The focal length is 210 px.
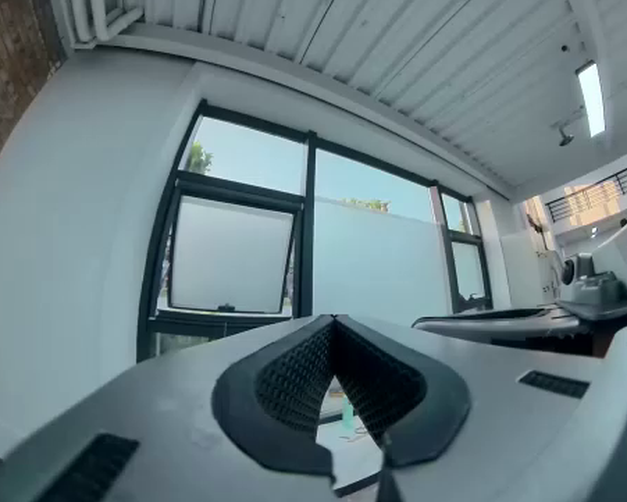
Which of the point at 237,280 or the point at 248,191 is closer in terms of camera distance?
the point at 248,191

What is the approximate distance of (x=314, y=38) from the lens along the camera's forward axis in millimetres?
1021

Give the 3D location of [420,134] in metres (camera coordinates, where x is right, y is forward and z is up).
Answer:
(1.058, 1.707, 1.128)

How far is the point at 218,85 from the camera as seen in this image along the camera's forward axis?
1.160m

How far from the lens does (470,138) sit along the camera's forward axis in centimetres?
183.0

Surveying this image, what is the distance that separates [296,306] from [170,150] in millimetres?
1225

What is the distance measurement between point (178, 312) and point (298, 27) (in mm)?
1978

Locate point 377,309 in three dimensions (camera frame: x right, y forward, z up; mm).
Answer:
(514, 1679, -487)

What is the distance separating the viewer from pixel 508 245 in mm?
2193

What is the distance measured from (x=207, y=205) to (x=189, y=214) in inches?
5.51

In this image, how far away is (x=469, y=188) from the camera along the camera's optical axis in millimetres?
2427

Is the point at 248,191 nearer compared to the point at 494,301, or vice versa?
the point at 248,191

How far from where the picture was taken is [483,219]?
2.484 m

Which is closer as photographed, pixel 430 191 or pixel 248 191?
pixel 248 191

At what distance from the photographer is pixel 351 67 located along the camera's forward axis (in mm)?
1237

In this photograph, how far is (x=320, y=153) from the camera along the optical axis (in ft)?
5.632

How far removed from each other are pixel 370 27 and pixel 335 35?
25.3cm

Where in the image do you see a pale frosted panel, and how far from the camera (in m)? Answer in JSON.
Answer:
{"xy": [230, 255], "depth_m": 1.464}
